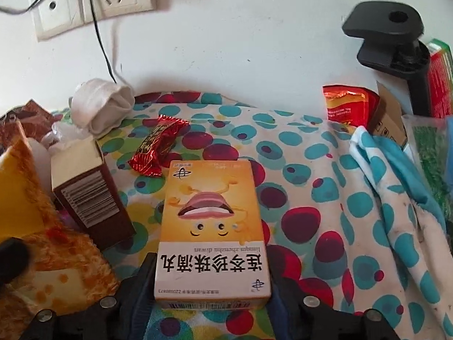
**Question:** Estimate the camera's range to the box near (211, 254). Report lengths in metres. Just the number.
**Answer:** 0.100

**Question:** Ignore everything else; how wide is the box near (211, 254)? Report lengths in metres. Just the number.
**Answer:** 0.050

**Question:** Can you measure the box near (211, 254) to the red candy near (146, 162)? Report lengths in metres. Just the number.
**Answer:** 0.099

